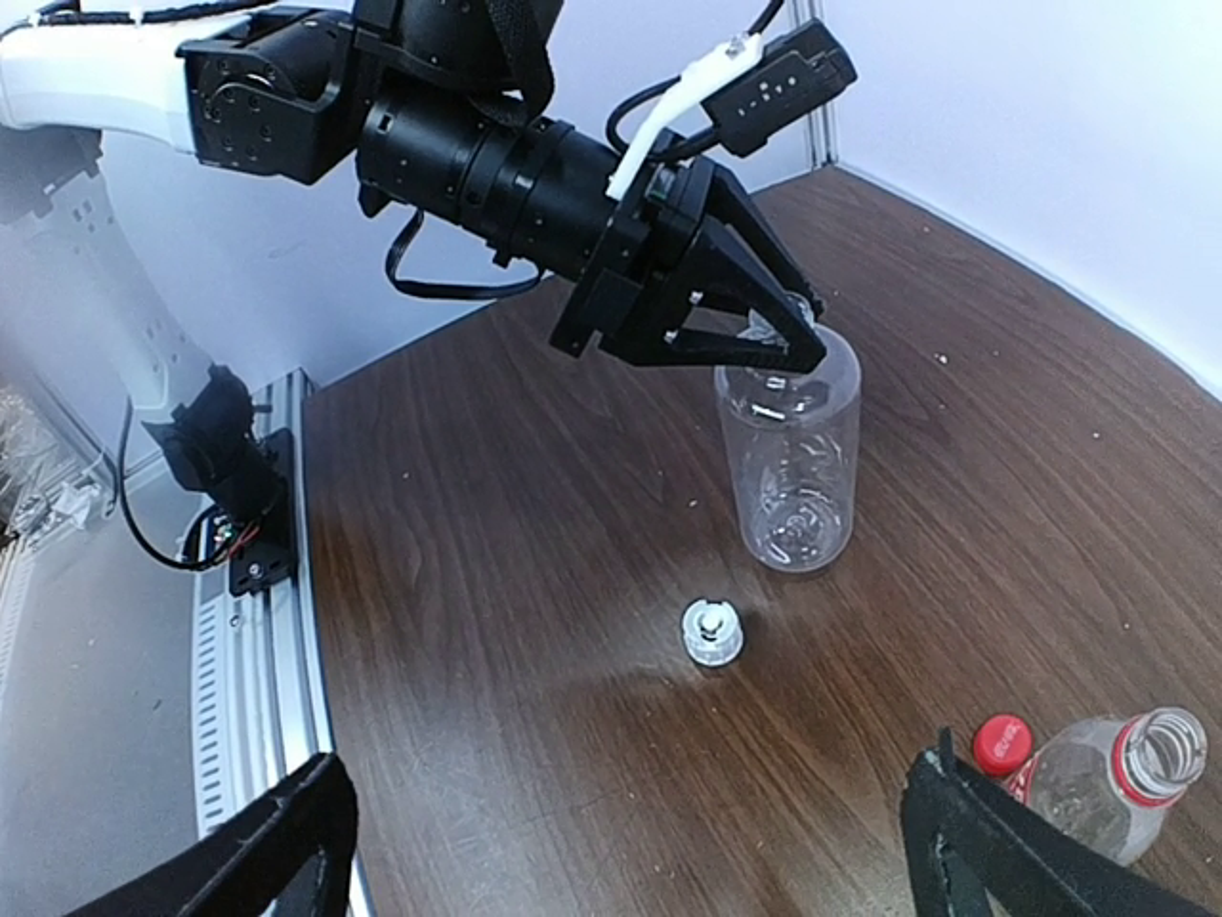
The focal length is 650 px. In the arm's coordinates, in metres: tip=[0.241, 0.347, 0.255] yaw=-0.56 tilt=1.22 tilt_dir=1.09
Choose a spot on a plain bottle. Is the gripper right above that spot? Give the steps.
Plain bottle: at (787, 469)
Spot straight below the gripper: (743, 913)
Error right in the image ≈ 0.051 m
Error up in the image ≈ 0.189 m
Image right, in the arm's axes = (cos(yaw), sin(yaw)) = (cos(-0.56), sin(-0.56)) = (0.847, -0.531)
Image up, in the arm's axes = (-sin(yaw), cos(yaw)) = (0.531, 0.847)
Move = error right × image right + error up × image up = 0.051 × (0.847, -0.531) + 0.189 × (0.531, 0.847) = (0.144, 0.133) m
New position = tip + move = (0.241, 0.347) + (0.144, 0.133) = (0.385, 0.480) m
Length of the move = √(0.144² + 0.133²) = 0.196 m
Lined up (within 0.02 m)? 0.196 ≥ 0.02, so no
